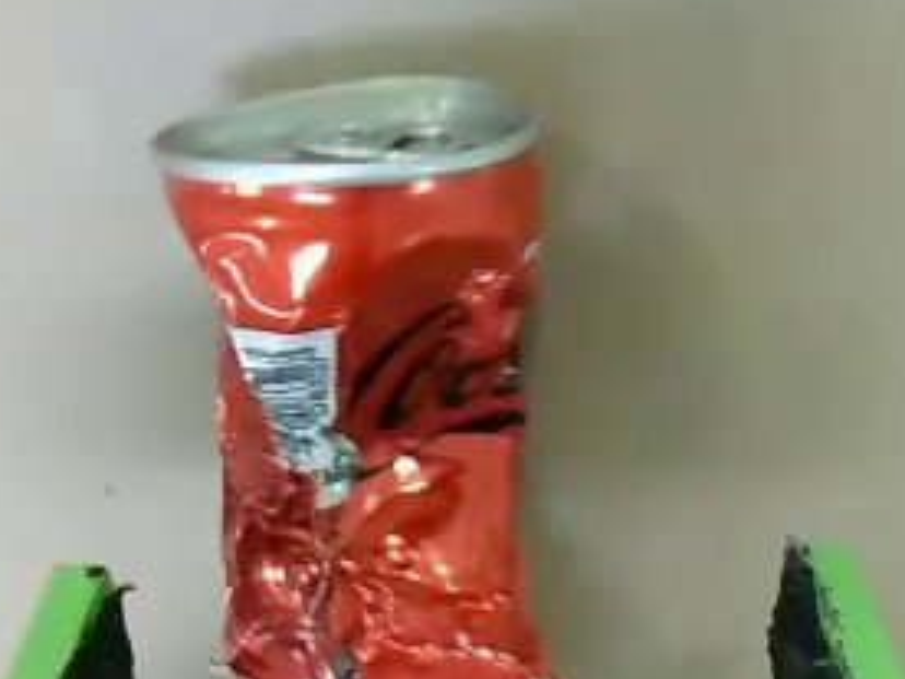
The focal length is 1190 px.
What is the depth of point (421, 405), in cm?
16.1
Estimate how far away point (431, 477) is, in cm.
16.6
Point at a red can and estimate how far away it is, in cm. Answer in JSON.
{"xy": [362, 487], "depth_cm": 16.1}
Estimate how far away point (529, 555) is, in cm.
20.7
